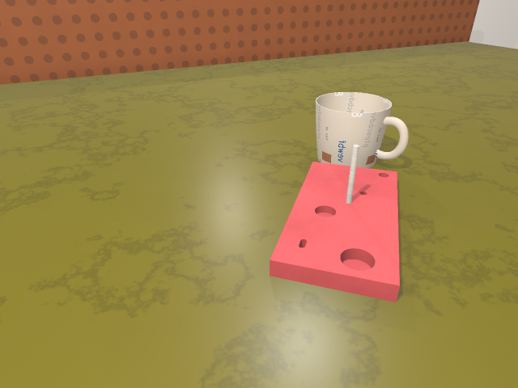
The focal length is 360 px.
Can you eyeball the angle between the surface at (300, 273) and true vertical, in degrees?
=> 0°
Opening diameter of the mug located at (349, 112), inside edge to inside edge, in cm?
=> 9.1 cm
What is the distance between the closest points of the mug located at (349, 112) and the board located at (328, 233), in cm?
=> 1.8 cm
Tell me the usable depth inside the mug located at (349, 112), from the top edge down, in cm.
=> 7.5 cm
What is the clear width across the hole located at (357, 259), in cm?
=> 2.7 cm
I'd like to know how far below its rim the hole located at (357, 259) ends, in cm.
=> 1.2 cm
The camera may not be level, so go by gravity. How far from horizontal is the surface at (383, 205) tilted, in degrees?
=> 0°
